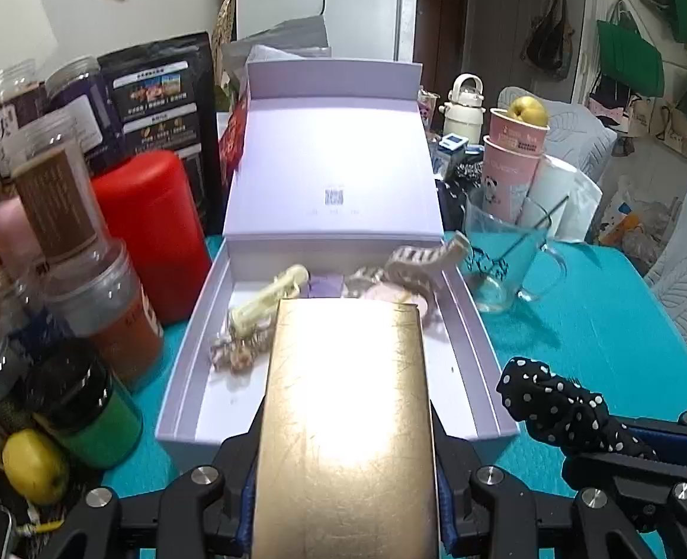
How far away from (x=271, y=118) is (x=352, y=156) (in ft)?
0.389

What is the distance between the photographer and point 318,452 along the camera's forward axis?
0.081 m

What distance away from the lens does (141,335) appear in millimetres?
256

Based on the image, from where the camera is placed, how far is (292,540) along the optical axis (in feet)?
0.217

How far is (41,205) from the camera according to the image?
7.11 inches

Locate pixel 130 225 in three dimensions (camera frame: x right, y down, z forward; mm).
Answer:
(-174, -48, 261)

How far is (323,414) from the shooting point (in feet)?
0.287

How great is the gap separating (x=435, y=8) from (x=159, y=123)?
12.340 ft

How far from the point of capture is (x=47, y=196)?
7.10 inches

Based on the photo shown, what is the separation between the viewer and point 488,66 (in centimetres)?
264.9

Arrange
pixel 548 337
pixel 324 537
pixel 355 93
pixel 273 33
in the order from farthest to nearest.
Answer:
pixel 273 33
pixel 355 93
pixel 548 337
pixel 324 537

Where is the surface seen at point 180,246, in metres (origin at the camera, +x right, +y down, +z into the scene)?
(-0.146, -0.032, 0.304)

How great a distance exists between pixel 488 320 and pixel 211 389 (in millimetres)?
270

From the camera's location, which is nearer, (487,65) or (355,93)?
(355,93)

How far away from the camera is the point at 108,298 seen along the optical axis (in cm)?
22.2

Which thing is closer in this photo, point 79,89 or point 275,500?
point 275,500

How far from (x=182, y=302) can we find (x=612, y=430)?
34.2 centimetres

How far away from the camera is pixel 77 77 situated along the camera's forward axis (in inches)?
8.91

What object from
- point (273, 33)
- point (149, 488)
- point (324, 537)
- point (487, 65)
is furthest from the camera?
point (487, 65)

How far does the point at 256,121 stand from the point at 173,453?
37.9 centimetres

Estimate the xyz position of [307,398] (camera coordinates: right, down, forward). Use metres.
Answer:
(-0.009, 0.031, 0.090)

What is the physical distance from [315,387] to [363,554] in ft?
0.147
